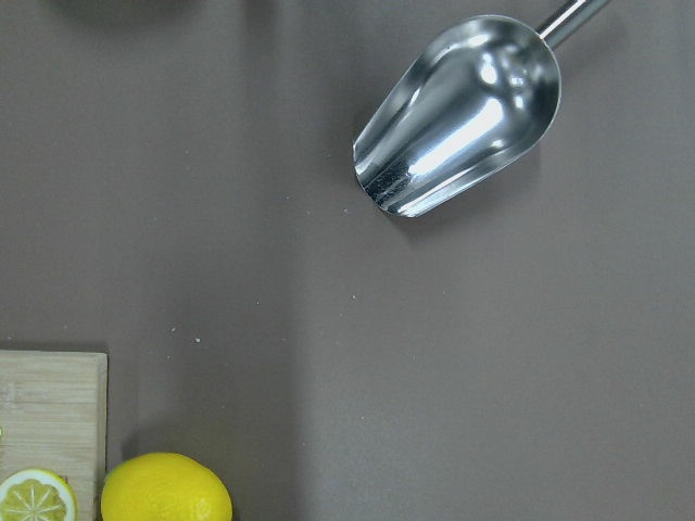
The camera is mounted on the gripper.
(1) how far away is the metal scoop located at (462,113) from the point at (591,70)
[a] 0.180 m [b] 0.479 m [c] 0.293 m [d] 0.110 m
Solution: [d]
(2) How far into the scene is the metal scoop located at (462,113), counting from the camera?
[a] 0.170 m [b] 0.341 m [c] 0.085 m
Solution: [b]
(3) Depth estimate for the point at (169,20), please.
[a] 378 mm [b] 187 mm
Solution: [a]
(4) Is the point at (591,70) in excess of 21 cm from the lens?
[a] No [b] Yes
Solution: [b]
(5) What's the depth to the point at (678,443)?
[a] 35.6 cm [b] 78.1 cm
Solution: [a]
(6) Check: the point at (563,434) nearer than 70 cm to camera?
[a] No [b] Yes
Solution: [b]
